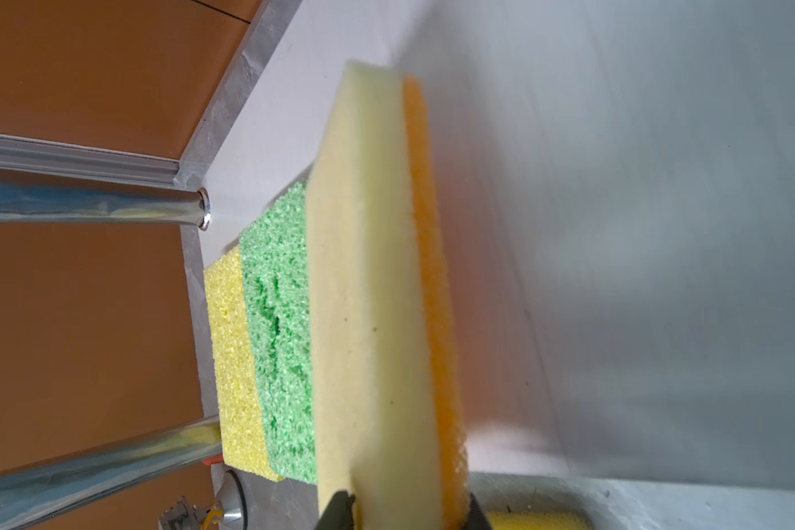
Which side of the pale tan sponge located at (385, 379), left or right as the camera sees it, would you poke so that it slides farther from the yellow sponge located at (234, 360)? Left.
If you convert top-origin pixel y to y-up coordinates using y' = height - y, which has the smaller y', the green sponge located at (272, 242) or the pale tan sponge located at (385, 379)? The pale tan sponge.
If a robot cleared objects in order of distance from the camera, nearest first, would the pale tan sponge located at (385, 379) be cleared before the yellow sponge located at (234, 360)? Yes.
If the robot shifts sideways to the camera's left, does it go away from or toward the green sponge located at (272, 242)? Toward.
Turning the camera which way, right or left, would succeed in moving the green sponge located at (272, 242) toward the centre of the frame? Left.
If the robot must leave behind whichever item appears nearer the bottom of the photo, which of the green sponge located at (272, 242) or the pale tan sponge located at (385, 379) does it take? The green sponge.
